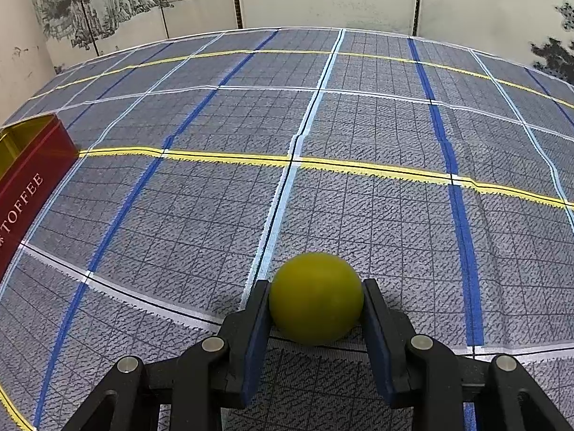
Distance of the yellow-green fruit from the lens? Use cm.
9.6

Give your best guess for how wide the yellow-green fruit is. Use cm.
3.4

